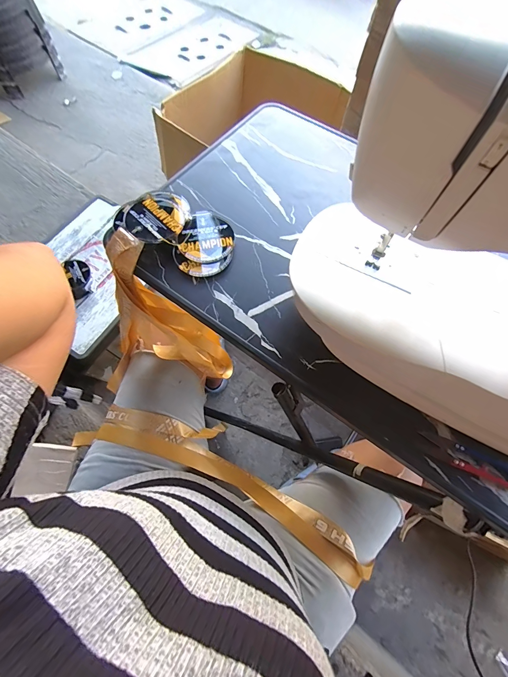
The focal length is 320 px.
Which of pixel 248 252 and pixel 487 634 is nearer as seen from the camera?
pixel 248 252

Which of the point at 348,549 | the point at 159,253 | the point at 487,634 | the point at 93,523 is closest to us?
the point at 93,523

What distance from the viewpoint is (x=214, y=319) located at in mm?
377

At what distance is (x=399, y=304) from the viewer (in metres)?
0.297

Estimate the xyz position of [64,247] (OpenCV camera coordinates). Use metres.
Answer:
(-0.456, -0.219, 0.766)

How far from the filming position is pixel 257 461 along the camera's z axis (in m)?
0.978

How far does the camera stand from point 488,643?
82.4 centimetres

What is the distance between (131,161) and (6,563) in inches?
66.51

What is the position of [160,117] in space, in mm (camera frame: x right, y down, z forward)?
(-276, -650, 931)

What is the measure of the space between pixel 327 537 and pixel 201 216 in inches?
19.70

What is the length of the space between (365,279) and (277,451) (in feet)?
2.609

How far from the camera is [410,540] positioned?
893 mm

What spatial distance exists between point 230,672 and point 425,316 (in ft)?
0.950

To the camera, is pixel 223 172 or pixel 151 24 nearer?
pixel 223 172

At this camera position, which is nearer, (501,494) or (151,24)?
(501,494)

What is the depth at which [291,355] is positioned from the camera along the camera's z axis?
1.187 ft

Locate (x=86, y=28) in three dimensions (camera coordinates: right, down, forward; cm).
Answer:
(-105.4, -195.6, 200.0)

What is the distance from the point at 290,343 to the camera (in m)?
0.367

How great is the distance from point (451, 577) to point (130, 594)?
1.050m

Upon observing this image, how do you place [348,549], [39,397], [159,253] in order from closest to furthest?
[39,397] → [159,253] → [348,549]

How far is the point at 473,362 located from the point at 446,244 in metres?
0.119

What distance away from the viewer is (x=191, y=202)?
43.8cm

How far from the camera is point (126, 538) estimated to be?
203 millimetres
